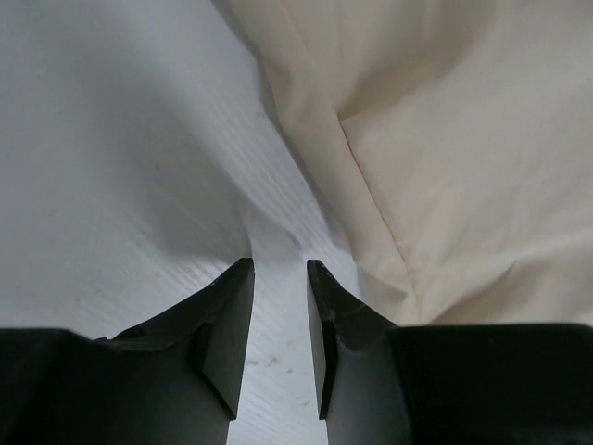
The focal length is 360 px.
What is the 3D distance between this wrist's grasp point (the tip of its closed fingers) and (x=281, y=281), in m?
0.018

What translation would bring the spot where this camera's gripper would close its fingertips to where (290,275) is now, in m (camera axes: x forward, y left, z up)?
(0.015, -0.002, -0.006)

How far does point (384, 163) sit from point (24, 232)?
0.135 meters

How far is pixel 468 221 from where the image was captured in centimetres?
16.3

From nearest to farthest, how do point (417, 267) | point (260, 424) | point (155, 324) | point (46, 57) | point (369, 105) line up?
point (155, 324) < point (46, 57) < point (369, 105) < point (417, 267) < point (260, 424)

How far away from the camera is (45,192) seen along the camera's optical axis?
12.3cm

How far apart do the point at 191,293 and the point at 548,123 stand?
0.168m

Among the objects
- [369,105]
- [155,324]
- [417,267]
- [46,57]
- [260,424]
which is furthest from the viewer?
[260,424]

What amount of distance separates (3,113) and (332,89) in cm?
10.5

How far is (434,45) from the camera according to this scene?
12.7 cm

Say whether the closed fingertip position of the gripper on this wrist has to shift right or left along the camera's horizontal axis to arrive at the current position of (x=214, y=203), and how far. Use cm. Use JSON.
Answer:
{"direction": "left", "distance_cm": 2.7}

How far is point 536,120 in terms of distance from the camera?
0.150 metres

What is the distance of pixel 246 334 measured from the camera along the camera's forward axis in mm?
140

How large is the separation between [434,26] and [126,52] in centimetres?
10.2

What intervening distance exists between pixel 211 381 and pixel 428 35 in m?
0.129

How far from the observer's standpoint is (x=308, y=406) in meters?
0.212

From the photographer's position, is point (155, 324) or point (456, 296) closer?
point (155, 324)

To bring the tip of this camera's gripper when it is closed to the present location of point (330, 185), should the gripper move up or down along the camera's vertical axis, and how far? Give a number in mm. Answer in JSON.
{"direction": "up", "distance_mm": 33}

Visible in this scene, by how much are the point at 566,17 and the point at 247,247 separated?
0.491 ft

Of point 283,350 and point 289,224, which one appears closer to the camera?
point 289,224

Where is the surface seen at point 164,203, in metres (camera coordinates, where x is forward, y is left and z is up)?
(0.135, 0.050, 0.009)

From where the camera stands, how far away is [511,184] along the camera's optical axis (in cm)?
15.8

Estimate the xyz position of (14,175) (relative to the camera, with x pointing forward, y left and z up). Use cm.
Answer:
(11.9, 9.4, 1.7)

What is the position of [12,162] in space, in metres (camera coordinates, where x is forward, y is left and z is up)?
(0.117, 0.094, 0.021)

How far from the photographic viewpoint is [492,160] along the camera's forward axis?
5.96 inches

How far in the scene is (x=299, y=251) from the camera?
6.29 inches

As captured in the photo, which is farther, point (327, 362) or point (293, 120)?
point (293, 120)
